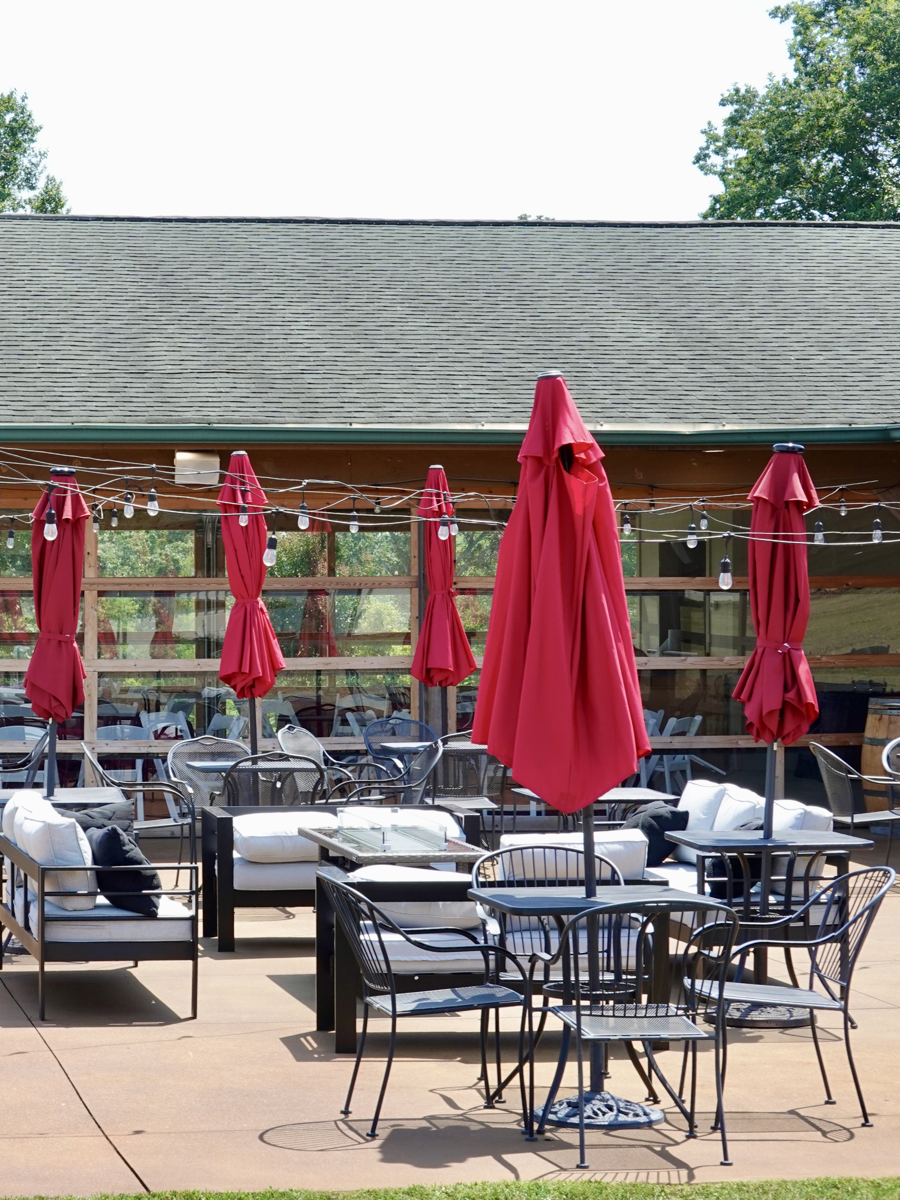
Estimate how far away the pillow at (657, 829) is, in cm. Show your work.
Opposite edges: (657, 802), (657, 866)
Real size ≈ 31.3 cm
Apparent size = 866 − 802 = 64 px
Focal length ≈ 3000 px
Distance = focal length × real size ÷ apparent size = 3000 × 31.3 ÷ 64 = 1467.2 cm
